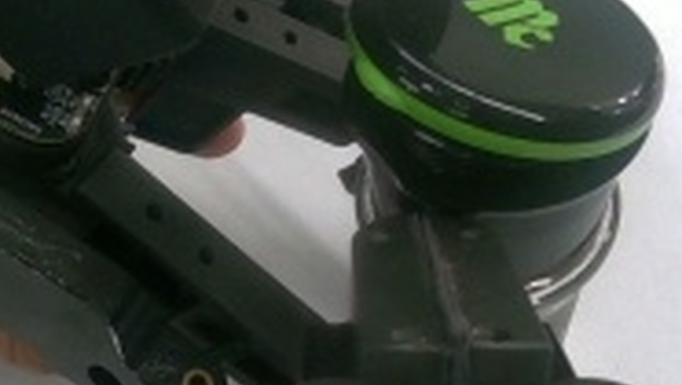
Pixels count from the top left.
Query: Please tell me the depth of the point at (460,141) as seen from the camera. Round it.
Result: 4 in
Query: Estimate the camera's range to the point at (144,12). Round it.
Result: 3 in
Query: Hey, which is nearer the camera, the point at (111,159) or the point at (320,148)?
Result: the point at (111,159)
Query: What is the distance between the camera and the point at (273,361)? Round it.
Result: 4 in
